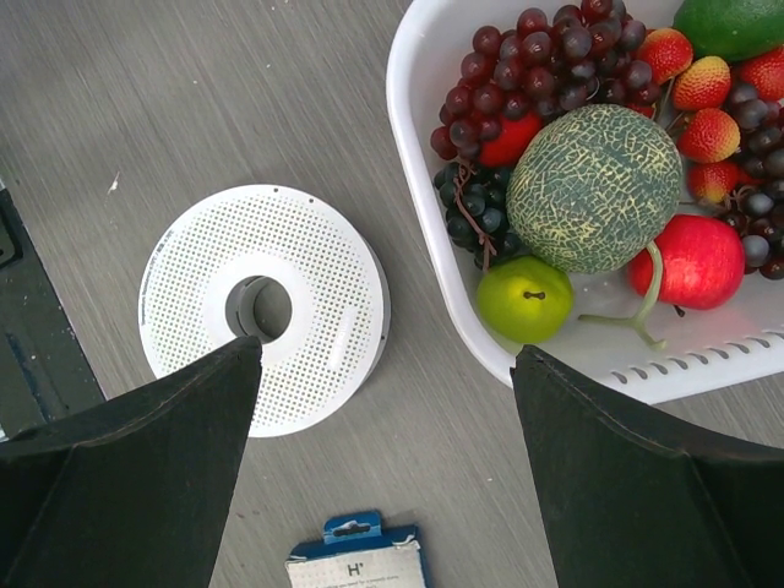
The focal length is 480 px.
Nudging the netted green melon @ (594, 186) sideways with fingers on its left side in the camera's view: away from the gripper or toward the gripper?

away from the gripper

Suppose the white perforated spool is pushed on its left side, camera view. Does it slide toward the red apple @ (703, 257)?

yes

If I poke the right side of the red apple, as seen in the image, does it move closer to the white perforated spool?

yes

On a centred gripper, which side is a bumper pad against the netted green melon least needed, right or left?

left

